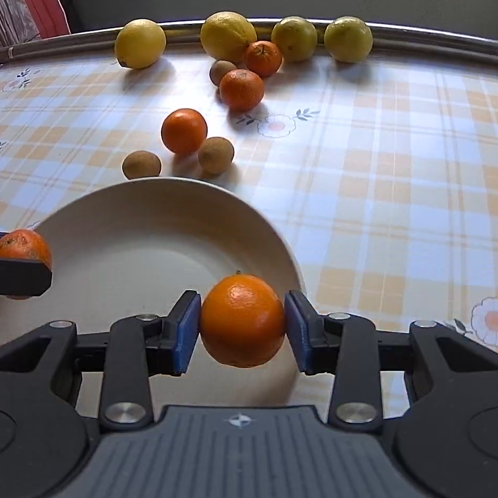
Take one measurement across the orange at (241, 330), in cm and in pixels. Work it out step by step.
Physical span: about 3.3 cm
Edges: (239, 367), (245, 274)
Span in pixels = sqrt((245 - 239)^2 + (367 - 274)^2) = 93 px
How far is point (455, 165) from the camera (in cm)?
25.4
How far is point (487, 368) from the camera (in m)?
0.065
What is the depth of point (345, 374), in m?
0.070
